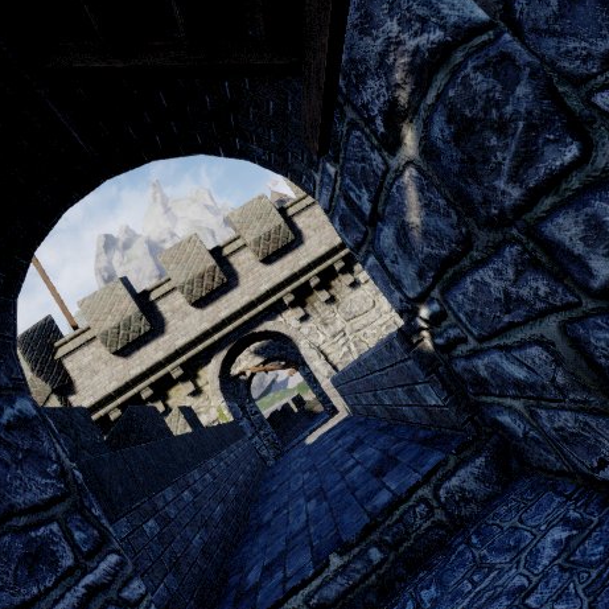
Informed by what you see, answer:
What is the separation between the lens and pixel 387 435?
5.55m

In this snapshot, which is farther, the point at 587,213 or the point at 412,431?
the point at 412,431

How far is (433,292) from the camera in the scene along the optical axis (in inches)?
111

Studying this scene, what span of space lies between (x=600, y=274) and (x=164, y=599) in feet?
12.4

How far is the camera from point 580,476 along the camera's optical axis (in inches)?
100

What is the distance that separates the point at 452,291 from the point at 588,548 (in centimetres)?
154

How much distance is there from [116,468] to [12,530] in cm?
166

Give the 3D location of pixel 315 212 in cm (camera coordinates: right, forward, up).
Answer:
(40, 1407, 312)

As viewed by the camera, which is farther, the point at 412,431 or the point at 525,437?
the point at 412,431

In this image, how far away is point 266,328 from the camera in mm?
13554

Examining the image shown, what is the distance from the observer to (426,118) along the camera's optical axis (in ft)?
6.04

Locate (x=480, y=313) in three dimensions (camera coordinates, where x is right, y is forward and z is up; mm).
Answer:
(1049, 2440, -51)

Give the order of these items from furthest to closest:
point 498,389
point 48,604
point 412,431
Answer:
point 412,431, point 498,389, point 48,604

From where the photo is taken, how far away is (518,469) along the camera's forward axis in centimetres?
330

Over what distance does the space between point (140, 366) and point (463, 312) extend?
11844 millimetres

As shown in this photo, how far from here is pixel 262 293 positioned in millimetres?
13345

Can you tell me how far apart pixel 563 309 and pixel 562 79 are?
109 cm

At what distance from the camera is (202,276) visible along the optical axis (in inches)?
512

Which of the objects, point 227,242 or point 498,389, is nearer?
point 498,389

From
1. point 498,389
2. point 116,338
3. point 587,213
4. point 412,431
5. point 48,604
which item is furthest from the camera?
point 116,338

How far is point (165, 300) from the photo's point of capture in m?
13.3

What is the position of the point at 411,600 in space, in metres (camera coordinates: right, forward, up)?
(0.73, 2.85, -1.97)

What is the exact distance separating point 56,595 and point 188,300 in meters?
10.9
